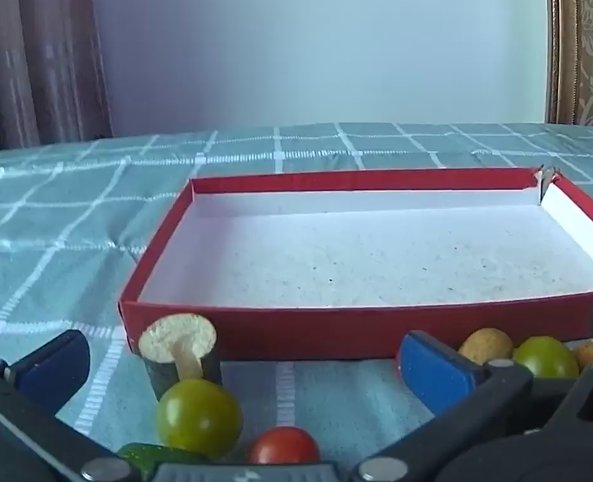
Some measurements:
Q1. Is the point at (457, 338) nearer the camera than the point at (452, 416) is? Format: JSON
A1. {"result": false}

Q2. I'd like the distance from the camera to the point at (119, 352). (Unit: centimeters) Format: JSON
A2. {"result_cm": 23.4}

Q3. how far is it the point at (365, 85) to the point at (452, 416)
(Unit: centimeters) Format: JSON
A3. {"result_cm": 114.8}

Q4. Is the point at (530, 323) less than 10 cm from the camera? Format: JSON
A4. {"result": false}

Q5. Say which is more distant from the camera: the point at (365, 85) or the point at (234, 332). Format: JSON
A5. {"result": "point at (365, 85)"}

